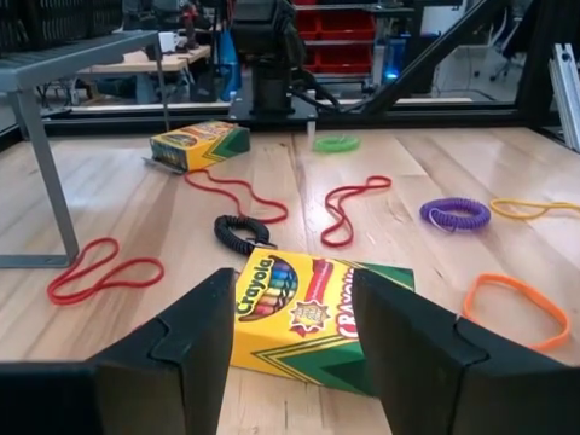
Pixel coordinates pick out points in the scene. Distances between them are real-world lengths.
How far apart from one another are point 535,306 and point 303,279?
14.5 centimetres

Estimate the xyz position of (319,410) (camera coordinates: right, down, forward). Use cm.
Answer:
(1.3, 8.9, 18.1)

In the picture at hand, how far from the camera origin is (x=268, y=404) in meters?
0.183

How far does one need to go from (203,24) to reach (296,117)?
218.9cm

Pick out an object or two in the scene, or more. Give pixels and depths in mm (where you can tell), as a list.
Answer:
- red band (97, 286)
- yellow-and-green crayon box (312, 315): 197 mm
- black coil (241, 230): 319 mm

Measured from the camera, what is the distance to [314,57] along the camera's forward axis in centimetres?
376.4

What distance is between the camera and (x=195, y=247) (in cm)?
29.9

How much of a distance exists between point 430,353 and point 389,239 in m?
0.249

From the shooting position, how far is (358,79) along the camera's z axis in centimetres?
377.4

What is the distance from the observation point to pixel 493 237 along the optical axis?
1.041 feet

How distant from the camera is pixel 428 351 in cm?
6.9

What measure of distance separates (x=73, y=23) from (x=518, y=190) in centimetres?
45.6

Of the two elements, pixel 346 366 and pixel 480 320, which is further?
pixel 480 320

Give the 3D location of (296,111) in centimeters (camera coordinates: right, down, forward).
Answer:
(0.8, -14.9, 55.5)

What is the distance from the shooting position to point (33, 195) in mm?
377

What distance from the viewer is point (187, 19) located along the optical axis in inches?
79.56

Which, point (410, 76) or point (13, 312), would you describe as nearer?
point (13, 312)

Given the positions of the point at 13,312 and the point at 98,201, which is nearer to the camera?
the point at 13,312
